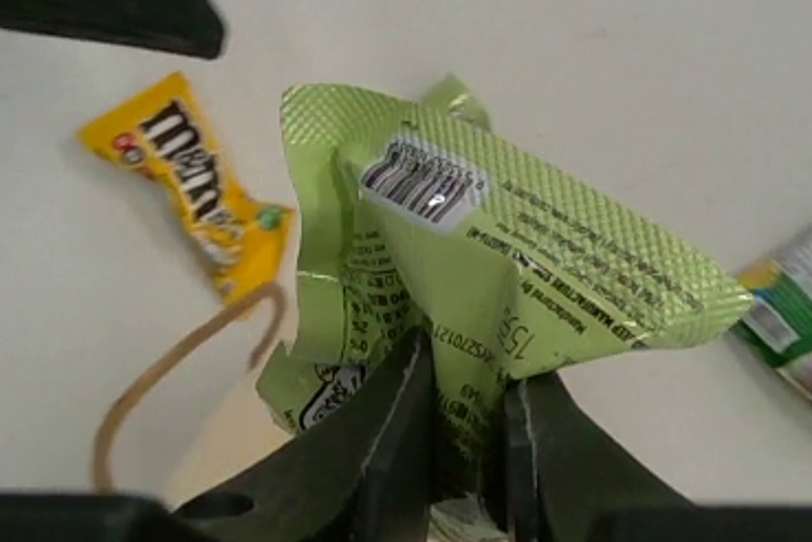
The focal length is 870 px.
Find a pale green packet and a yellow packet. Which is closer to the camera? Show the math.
Pale green packet: pixel (447, 230), depth ≈ 12.7 cm
Yellow packet: pixel (159, 135), depth ≈ 46.4 cm
Comparison: 12.7 < 46.4
Answer: pale green packet
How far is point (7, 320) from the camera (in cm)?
44.3
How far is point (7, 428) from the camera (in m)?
0.42
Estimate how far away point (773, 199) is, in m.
0.58
